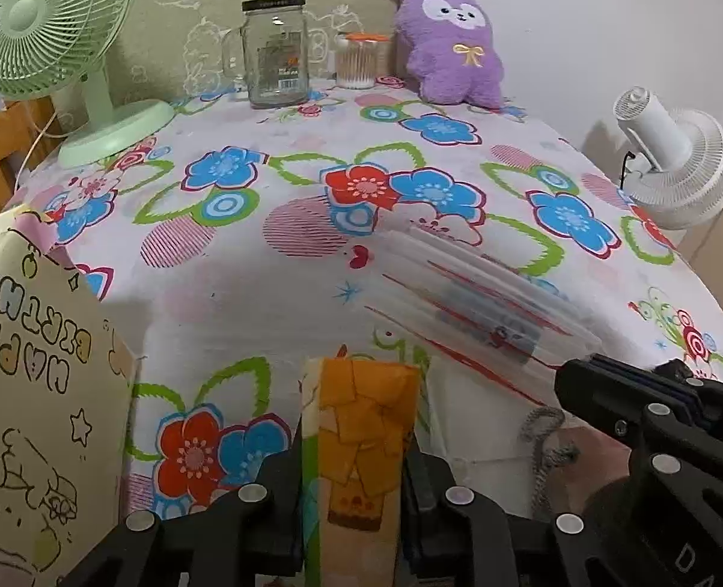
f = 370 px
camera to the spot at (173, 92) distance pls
45.4 cm
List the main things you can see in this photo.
There are two fans, a glass jar with a handle, a small container with an orange top, a purple plush toy, a clear plastic bag with red lines, a decorated paper bag or box, a flowered tablecloth and a black gripper holding a block-like item.
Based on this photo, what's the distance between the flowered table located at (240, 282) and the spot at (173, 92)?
46.0 cm
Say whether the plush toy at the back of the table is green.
No, it's purple.
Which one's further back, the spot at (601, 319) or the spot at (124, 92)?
The spot at (124, 92)
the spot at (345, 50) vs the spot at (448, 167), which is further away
The spot at (345, 50)
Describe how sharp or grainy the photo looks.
The photo is somewhat soft and grainy, with fine details smeared.
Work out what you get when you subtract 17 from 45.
Subtracting 17 from 45 gives 28.
